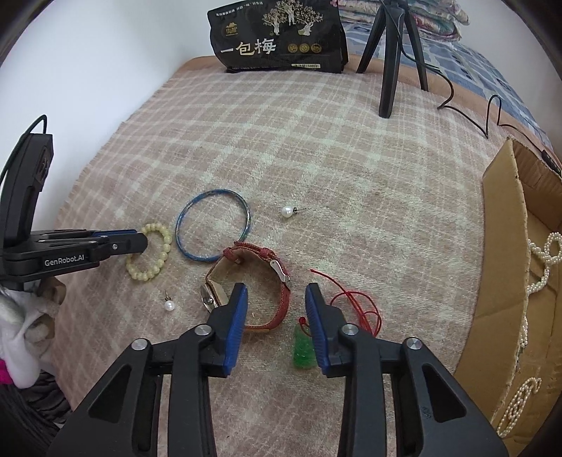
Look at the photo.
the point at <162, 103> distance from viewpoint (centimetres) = 32.2
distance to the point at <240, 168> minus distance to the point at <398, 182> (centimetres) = 3.7
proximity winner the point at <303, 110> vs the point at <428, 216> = point at <428, 216>
